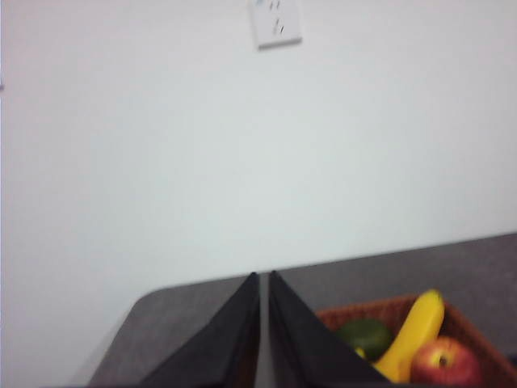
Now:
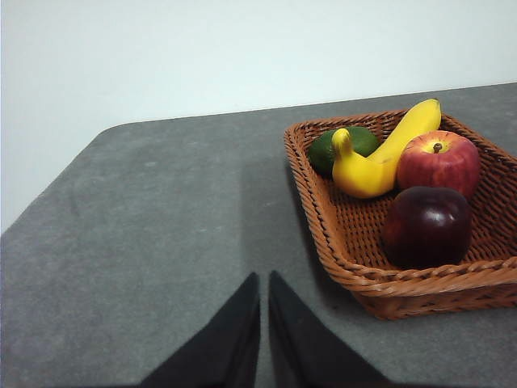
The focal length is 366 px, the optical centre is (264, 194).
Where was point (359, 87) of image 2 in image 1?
[367, 245]
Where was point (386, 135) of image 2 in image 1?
[398, 320]
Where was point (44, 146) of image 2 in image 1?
[83, 314]
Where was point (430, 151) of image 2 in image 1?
[438, 365]
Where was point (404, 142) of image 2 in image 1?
[413, 343]
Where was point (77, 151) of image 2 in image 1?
[113, 317]
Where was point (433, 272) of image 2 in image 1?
out of view
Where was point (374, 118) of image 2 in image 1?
[385, 306]
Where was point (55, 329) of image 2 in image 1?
out of view
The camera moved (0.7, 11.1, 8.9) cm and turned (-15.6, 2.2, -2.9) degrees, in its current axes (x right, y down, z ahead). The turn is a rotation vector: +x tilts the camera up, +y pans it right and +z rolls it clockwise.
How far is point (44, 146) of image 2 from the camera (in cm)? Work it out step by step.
In image 1: (83, 314)
Lens distortion: small
Corrected for the turn = (83, 314) rotated by (15.6, -2.2, 2.9) degrees = (71, 202)
Parallax in y = 202 − 146 = 56 px
Pixels from centre = 202 − 194 = 8 px
Depth = (focal length × move down − pixels from centre × move ahead) ÷ parallax = (366 × 11.1 − 8 × 8.9) ÷ 56 = (4062.6 − 71.2) ÷ 56 = 3991.4 ÷ 56 = 71.3 cm
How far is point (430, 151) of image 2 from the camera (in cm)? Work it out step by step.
In image 1: (438, 365)
Lens distortion: small
Corrected for the turn = (438, 365) rotated by (15.6, -2.2, 2.9) degrees = (402, 260)
Parallax in y = 260 − 151 = 109 px
Pixels from centre = 260 − 194 = 66 px
Depth = (focal length × move down − pixels from centre × move ahead) ÷ parallax = (366 × 11.1 − 66 × 8.9) ÷ 109 = (4062.6 − 587.4) ÷ 109 = 3475.2 ÷ 109 = 31.9 cm
